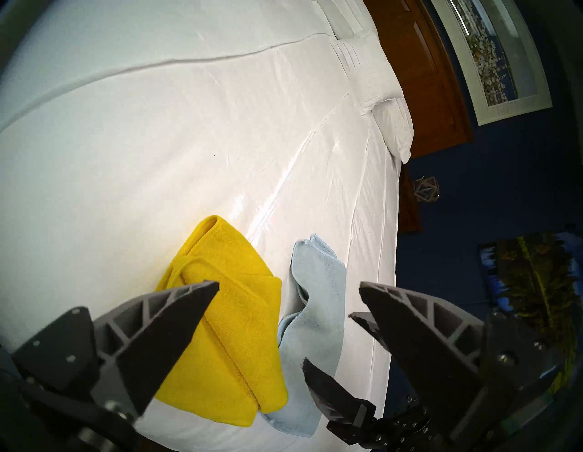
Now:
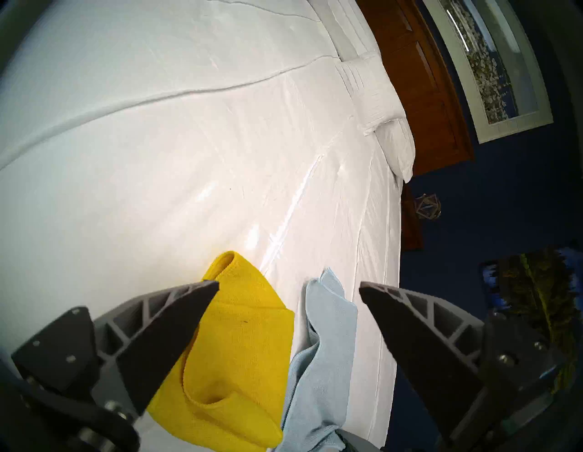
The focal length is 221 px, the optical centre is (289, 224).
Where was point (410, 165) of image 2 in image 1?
[408, 146]
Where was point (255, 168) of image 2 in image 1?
[242, 138]
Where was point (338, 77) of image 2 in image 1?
[333, 55]
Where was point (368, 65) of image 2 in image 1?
[364, 44]
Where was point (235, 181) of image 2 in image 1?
[220, 149]
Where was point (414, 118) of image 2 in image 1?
[412, 99]
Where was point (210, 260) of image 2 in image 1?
[194, 225]
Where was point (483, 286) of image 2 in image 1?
[481, 268]
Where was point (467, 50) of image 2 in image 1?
[466, 32]
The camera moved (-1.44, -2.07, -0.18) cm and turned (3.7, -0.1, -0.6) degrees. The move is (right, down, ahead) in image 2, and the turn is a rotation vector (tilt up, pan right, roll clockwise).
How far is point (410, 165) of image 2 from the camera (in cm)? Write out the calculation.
Match in image 1: (408, 146)
Lens distortion: small
Without the rotation = (408, 146) rotated by (-3.7, 0.1, 0.6) degrees = (407, 163)
Parallax in x = 407 - 410 = -3 px, too small to triangulate
Depth by eye ≈ 126.7 cm
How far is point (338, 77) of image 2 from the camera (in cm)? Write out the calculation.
Match in image 1: (333, 55)
Lens distortion: too large to triangulate
Depth by eye ≈ 90.2 cm
